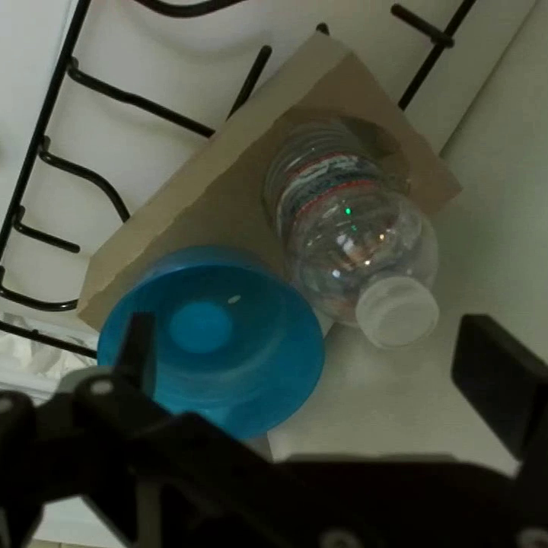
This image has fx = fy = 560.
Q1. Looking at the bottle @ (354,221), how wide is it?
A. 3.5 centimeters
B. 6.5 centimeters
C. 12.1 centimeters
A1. B.

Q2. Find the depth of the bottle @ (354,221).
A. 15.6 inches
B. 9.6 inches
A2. B.

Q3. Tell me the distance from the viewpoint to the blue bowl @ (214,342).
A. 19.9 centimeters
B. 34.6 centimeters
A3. B.

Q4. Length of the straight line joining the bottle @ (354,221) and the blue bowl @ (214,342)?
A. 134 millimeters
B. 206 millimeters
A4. A.

